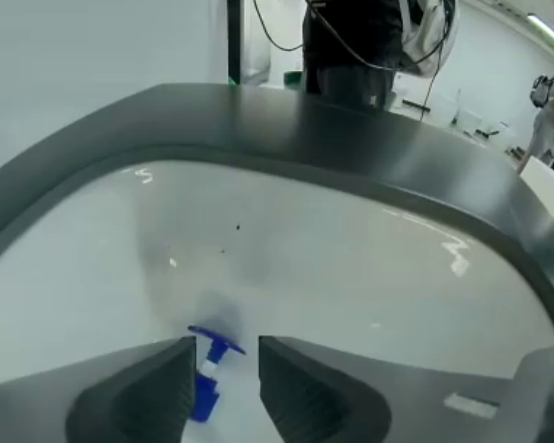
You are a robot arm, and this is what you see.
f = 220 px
[request] In three-dimensional space, how far apart are point (x=269, y=236) and point (x=327, y=111)? Reply in plain English.
[reply] About 0.154m apart.
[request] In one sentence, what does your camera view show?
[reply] My view shows dark gripper fingers on either side of a small blue object in front of a shiny white surface with a curved grey rim, with people in a bright room beyond.
[request] How far from the camera would you say point (x=258, y=204) is? Reply in plain English.
[reply] About 0.133m.
[request] Taking 0.3m as the threshold, is the point seen at (x=346, y=241) beyond it from the camera?
[reply] nope
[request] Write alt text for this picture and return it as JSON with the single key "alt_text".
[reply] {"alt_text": "Wrist camera view of two dark gripper fingers and a small blue object against a glossy white surface with a curved grey rim, with people in a bright room behind."}
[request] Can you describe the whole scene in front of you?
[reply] Two dark gripper fingers reach in from the bottom of the view, with a small blue object that has a flat disc-like end between them. Behind it is a glossy white surface with a few small dark specks, bordered by a thick, curved dark grey rim. Beyond the rim is a bright room with white walls, a person in dark clothing with cables hanging nearby, and part of another person at the right edge.
